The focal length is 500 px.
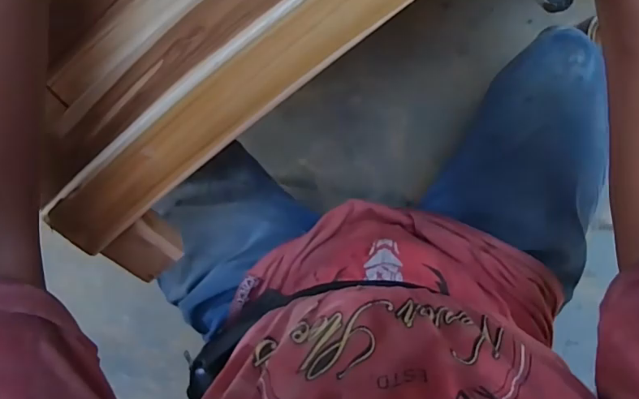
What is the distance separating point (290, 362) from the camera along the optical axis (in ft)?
1.088

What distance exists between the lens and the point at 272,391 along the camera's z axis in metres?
0.300

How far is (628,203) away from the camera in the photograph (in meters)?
0.280

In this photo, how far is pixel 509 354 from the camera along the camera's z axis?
0.312 meters

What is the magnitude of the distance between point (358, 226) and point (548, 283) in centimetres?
21.8

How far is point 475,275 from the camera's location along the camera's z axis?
18.61 inches

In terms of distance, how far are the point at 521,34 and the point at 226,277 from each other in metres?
0.619

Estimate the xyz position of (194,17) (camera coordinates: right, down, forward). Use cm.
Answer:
(-8.1, -11.3, 29.7)

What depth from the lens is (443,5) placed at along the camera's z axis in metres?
0.772

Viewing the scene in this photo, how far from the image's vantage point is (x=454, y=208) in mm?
538

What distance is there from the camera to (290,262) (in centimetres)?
53.3

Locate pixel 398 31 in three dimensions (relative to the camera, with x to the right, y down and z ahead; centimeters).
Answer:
(12.9, -27.5, 78.2)

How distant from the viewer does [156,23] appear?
29.2cm

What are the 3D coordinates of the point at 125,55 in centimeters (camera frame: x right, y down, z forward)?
(-12.7, -8.9, 29.8)
